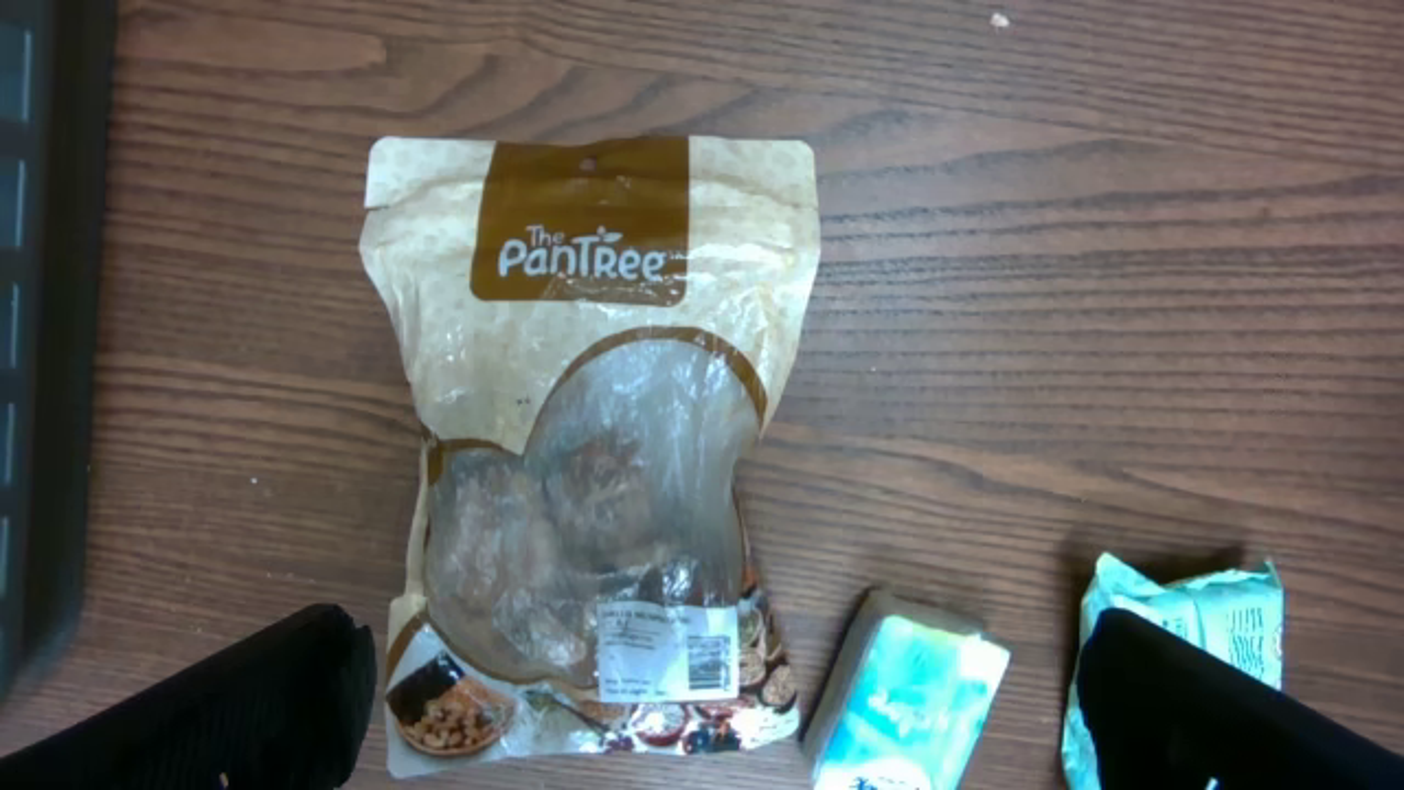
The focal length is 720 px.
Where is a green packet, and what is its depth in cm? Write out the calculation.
Pixel: (918, 668)
Edge pixels: (830, 679), (977, 739)
Size in pixels = sqrt((977 - 830)^2 + (739 - 679)^2) = 159 px
True size ≈ 5.7 cm
Distance from the camera = focal length * true size / size in pixels = 720 * 5.7 / 159 = 25.8 cm
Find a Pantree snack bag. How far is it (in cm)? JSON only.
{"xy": [593, 271], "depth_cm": 22.9}
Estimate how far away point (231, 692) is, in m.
0.07
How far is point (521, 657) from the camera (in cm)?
24.7
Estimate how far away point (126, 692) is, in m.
0.28
